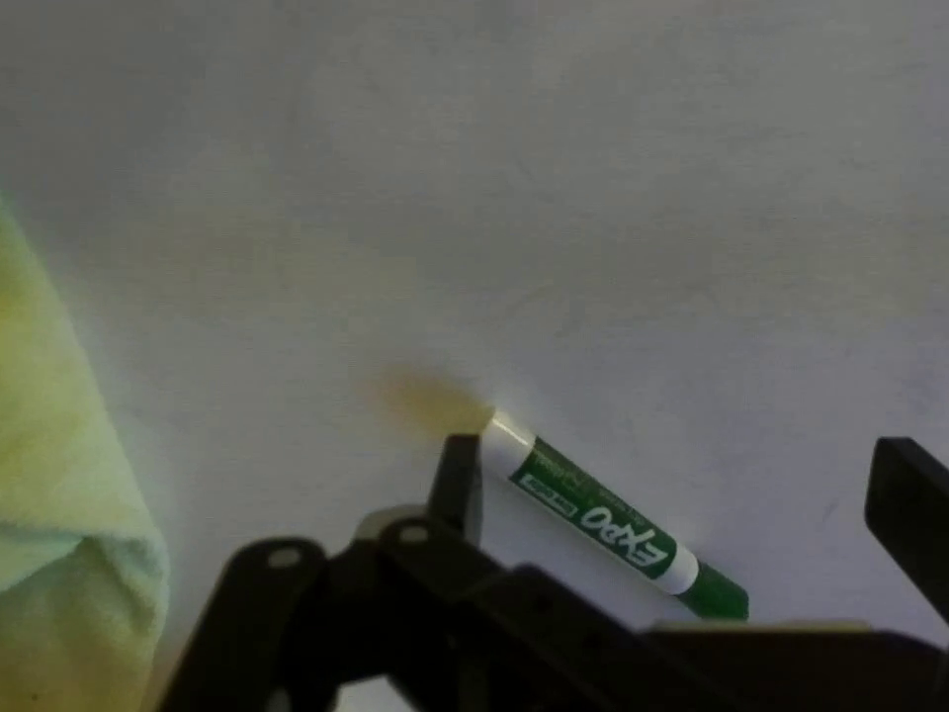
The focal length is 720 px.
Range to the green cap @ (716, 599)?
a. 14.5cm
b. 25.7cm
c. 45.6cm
b. 25.7cm
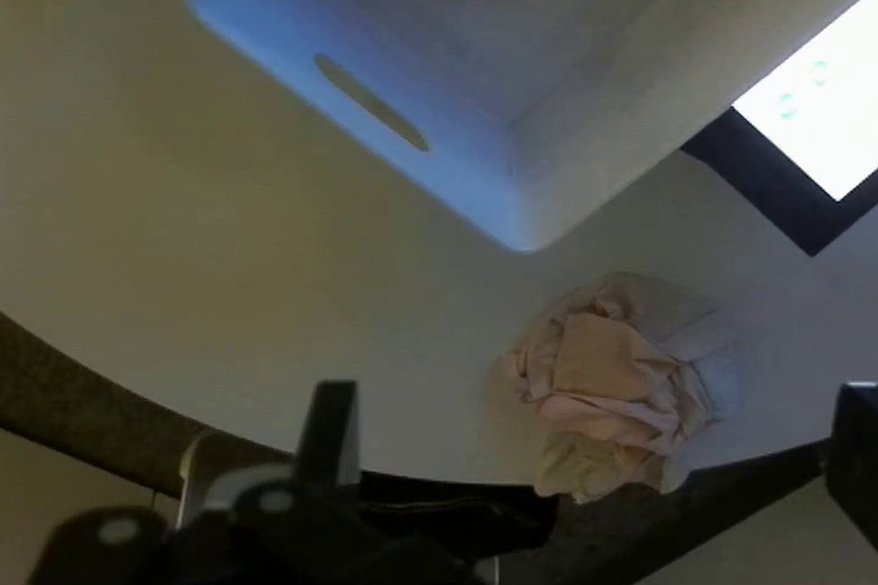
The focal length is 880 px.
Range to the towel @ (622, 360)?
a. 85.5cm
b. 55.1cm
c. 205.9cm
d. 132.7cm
a. 85.5cm
